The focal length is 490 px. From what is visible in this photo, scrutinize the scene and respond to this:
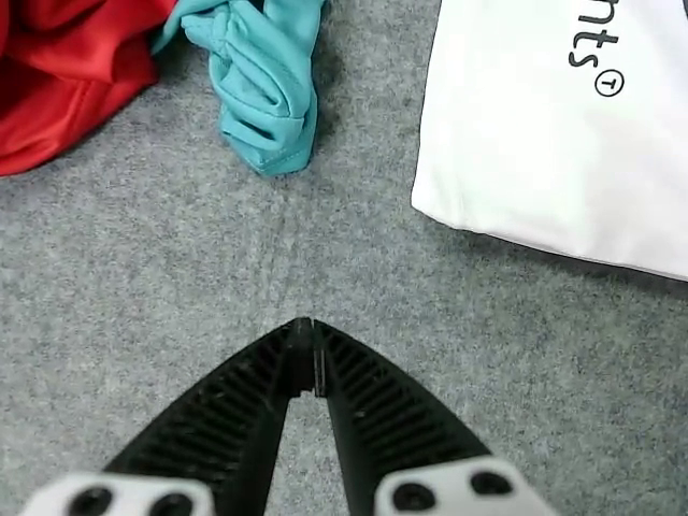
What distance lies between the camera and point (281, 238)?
0.23 meters

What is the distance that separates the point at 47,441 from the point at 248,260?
0.14 meters

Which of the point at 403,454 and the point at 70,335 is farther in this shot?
the point at 70,335

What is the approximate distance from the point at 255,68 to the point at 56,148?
0.11m

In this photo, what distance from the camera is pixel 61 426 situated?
241 mm

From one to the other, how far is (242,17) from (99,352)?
0.17 m

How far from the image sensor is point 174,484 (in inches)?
2.91

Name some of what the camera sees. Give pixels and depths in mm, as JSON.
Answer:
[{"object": "crumpled teal shirt", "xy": [263, 87], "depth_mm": 188}, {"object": "red shirt", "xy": [65, 65], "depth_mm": 215}]

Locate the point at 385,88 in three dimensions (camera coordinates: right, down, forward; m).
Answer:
(0.026, -0.077, 0.229)

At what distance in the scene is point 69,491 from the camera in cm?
7.3

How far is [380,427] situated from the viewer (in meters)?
0.09

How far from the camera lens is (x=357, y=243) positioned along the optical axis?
229mm

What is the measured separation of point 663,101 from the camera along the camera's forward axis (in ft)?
0.67

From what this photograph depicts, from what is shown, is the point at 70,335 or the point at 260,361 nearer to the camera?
the point at 260,361

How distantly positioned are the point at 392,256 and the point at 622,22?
0.14 metres

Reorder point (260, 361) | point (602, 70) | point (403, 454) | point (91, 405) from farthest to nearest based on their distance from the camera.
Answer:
point (91, 405) → point (602, 70) → point (260, 361) → point (403, 454)

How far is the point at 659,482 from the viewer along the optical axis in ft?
0.71

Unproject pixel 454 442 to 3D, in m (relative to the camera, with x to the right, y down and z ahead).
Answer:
(0.022, 0.033, 0.085)
